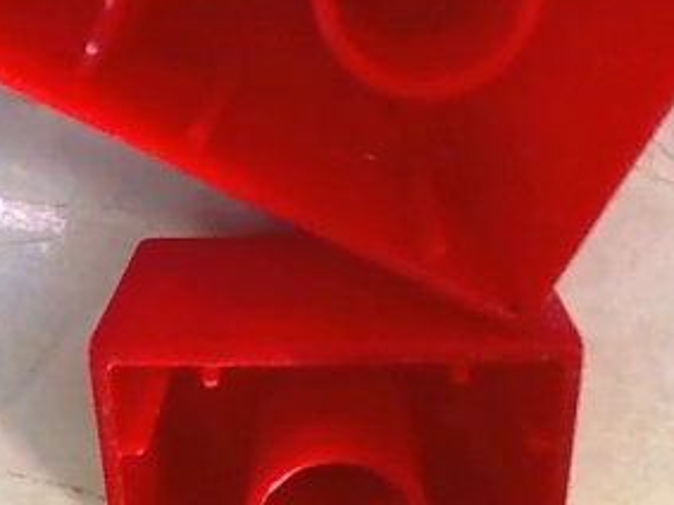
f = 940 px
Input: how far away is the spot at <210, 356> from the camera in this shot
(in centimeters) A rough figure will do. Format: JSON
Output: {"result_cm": 6}
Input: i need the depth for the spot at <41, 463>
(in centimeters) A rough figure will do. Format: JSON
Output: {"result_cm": 9}
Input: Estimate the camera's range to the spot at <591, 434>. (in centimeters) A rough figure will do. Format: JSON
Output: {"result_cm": 9}
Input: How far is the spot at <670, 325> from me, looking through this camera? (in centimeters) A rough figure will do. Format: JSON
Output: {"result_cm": 9}
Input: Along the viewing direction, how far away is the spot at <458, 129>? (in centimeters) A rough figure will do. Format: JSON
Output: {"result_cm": 6}
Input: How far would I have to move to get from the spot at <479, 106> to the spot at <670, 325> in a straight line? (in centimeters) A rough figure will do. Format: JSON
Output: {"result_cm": 4}
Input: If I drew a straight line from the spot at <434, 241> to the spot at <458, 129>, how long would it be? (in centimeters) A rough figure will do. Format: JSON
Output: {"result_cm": 1}
